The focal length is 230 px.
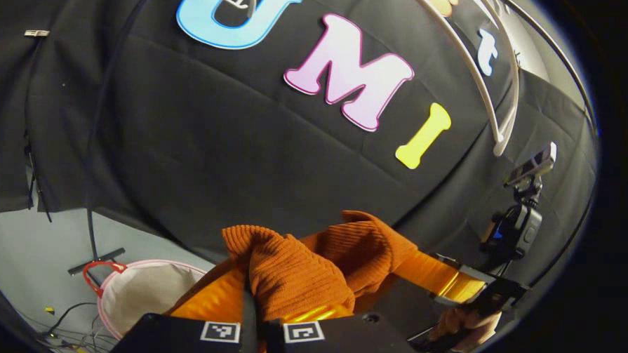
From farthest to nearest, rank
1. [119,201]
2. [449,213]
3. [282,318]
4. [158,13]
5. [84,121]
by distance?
[449,213]
[119,201]
[84,121]
[158,13]
[282,318]

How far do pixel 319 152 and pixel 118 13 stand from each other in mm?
865

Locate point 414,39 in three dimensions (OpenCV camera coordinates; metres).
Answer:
(0.375, -0.492, 0.567)

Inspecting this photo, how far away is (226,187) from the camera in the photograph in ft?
2.362

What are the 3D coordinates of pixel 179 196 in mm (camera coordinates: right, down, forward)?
(-488, 95, 714)

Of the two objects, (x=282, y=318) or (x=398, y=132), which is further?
(x=398, y=132)

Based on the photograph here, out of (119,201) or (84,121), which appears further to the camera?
(119,201)

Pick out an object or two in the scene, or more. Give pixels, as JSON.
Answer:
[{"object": "laundry hamper", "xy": [142, 304]}]

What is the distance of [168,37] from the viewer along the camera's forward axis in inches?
16.10

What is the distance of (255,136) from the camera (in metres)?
0.643

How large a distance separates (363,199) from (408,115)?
1.311 ft

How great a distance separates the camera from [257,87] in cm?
56.4

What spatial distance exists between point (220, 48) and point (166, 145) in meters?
0.390

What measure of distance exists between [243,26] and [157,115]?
0.402 meters

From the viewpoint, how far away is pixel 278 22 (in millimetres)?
471

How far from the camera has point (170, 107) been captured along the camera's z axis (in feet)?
1.746

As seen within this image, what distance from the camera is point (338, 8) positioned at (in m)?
0.475

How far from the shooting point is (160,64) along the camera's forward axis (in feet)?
1.478
